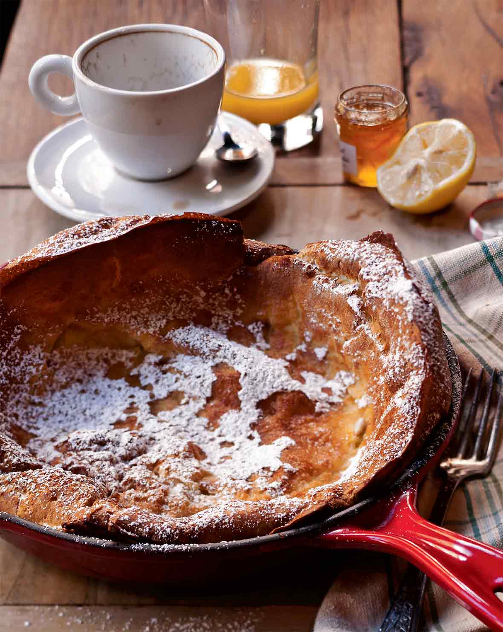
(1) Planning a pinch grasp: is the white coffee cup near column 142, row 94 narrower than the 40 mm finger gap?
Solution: no
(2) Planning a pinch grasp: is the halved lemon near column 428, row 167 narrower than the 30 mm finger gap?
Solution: no
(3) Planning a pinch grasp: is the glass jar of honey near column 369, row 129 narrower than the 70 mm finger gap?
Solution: yes
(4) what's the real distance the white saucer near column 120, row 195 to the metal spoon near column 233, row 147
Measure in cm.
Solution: ~7.6 cm
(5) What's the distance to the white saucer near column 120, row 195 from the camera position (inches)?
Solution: About 26.4 in.
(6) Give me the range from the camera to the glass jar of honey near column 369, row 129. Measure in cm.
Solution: That's 68.2 cm.
